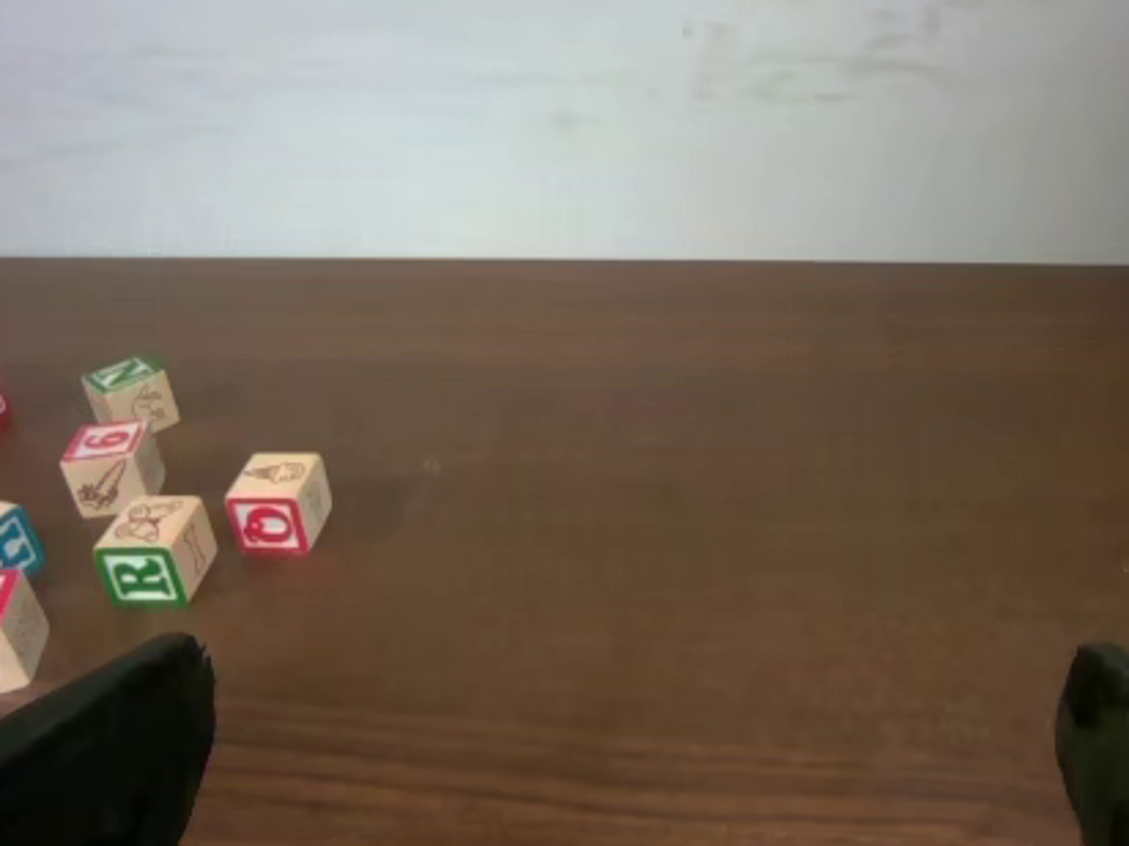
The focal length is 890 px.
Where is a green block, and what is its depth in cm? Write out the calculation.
Location: (141, 581)
Edge pixels: (102, 577), (179, 577)
Size in pixels = 179 - 102 = 77 px
Physical size ≈ 3.0 cm
Distance from the camera = focal length · physical size / size in pixels = 890 · 3.0 / 77 = 34.7 cm
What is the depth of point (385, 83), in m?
0.586
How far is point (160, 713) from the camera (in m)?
0.085
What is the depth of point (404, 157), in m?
0.610
